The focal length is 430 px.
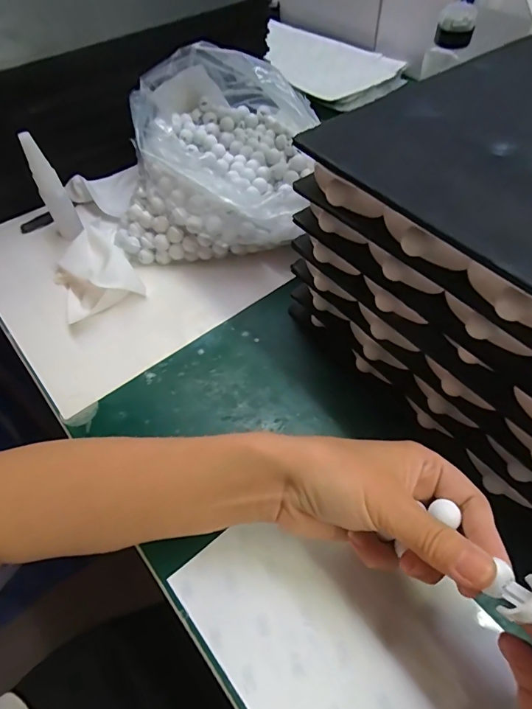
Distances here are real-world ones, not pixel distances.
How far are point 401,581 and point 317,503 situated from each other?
3.77 inches

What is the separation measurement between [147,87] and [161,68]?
0.027m

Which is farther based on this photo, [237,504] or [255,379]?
[255,379]

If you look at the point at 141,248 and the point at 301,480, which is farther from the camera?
the point at 141,248

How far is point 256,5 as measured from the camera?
531mm

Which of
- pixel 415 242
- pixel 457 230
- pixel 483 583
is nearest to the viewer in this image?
pixel 483 583

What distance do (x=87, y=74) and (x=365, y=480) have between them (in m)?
0.488

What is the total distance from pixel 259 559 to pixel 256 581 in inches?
0.52

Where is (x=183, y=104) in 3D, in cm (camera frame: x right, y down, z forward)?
(-9.6, -29.4, 51.0)

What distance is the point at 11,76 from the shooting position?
1.345ft

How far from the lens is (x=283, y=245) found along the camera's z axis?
1.465 ft

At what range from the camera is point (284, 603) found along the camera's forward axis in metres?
0.261

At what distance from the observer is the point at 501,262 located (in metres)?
0.198

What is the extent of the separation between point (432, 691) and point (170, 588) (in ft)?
0.518

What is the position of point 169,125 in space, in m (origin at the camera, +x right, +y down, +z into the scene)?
(-0.105, -0.247, 0.469)

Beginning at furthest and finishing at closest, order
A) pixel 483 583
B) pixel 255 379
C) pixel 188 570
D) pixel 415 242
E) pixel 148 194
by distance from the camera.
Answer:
pixel 148 194, pixel 255 379, pixel 188 570, pixel 415 242, pixel 483 583

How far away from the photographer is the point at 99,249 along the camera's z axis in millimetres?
417

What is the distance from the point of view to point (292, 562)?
0.274 m

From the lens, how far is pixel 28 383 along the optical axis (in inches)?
41.48

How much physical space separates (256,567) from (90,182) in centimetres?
45.0

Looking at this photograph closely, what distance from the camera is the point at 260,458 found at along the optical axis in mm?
240

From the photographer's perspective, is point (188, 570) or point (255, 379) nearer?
point (188, 570)

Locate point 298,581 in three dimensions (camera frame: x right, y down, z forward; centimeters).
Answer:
(2.0, 14.0, 26.8)
